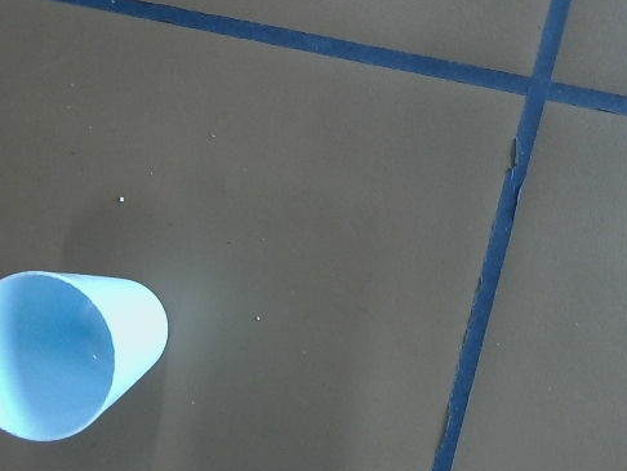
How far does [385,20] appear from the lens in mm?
326

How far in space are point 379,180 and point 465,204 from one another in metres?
0.048

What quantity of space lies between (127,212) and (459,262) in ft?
0.628

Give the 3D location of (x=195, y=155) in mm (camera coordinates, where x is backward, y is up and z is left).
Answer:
(-343, 45, 67)

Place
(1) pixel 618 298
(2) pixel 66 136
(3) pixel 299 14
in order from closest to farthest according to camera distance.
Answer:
1. (1) pixel 618 298
2. (3) pixel 299 14
3. (2) pixel 66 136

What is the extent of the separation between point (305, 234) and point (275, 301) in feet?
0.136

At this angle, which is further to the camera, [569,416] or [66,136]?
[66,136]

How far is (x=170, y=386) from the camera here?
1.136 ft

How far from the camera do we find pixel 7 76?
1.182ft

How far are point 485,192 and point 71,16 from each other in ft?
0.846

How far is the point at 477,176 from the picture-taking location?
319mm

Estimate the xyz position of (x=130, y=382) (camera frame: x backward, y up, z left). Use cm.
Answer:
(-29.2, -7.2, 8.9)

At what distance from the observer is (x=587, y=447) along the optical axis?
31.1cm

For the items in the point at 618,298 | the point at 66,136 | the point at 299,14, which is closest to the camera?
the point at 618,298

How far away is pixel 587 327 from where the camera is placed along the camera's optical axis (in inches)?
12.24

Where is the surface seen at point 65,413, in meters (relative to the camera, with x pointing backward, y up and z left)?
(-0.287, -0.085, 0.119)

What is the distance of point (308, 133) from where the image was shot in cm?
33.3

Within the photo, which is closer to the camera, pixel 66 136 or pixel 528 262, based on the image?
pixel 528 262

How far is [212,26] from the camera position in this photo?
0.341 m

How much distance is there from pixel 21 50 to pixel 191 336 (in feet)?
0.643

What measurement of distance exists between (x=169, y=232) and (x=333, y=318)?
0.106 metres

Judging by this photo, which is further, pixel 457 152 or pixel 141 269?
pixel 141 269

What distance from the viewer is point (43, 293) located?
302 millimetres
